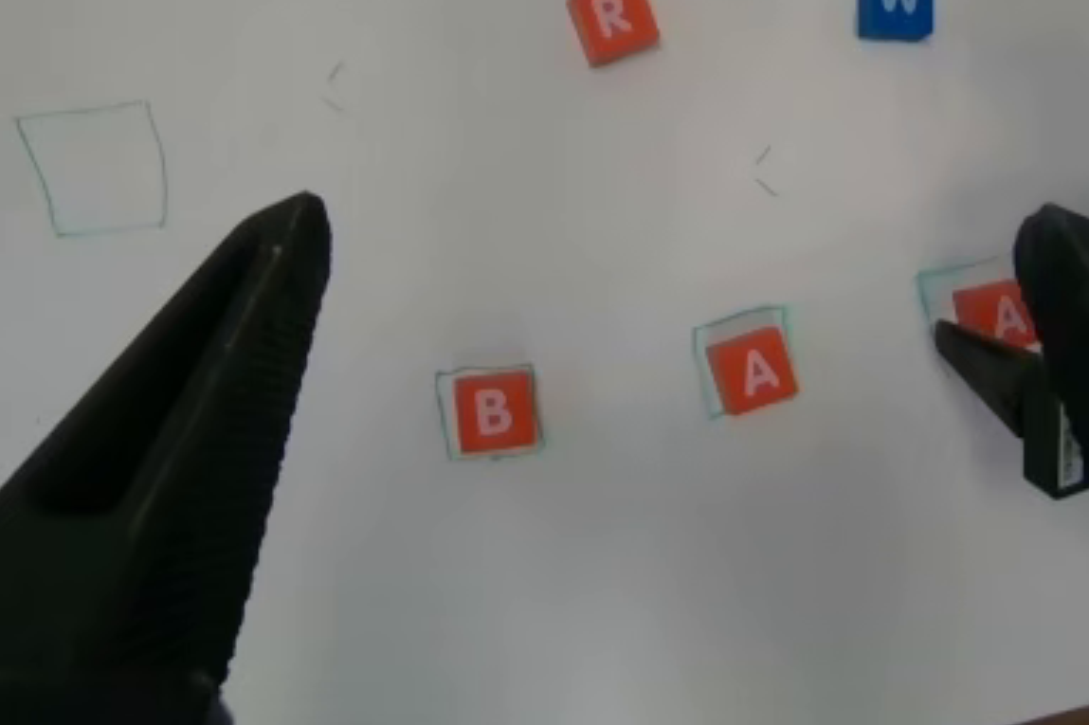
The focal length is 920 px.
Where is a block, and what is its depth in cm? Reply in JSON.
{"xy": [607, 7], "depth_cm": 38.0}
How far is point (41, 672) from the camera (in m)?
0.064
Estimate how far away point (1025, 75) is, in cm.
42.8
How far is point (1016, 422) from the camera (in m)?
0.339
